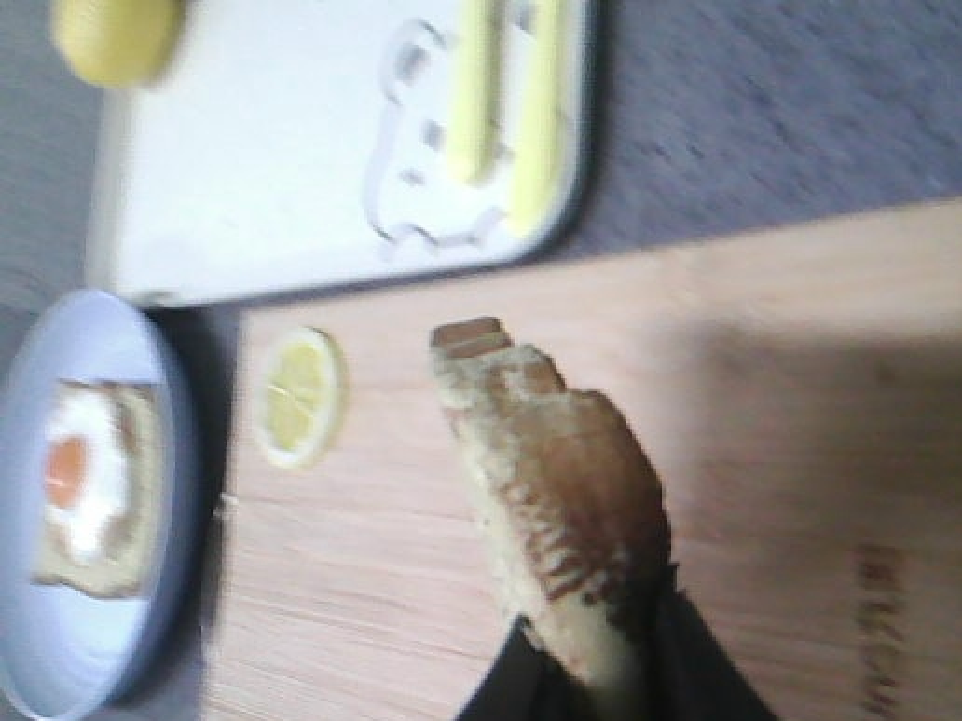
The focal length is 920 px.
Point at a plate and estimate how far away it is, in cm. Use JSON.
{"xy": [77, 651], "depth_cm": 51.7}
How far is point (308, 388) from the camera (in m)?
0.385
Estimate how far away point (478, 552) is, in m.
0.314
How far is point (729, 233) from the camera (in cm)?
29.1
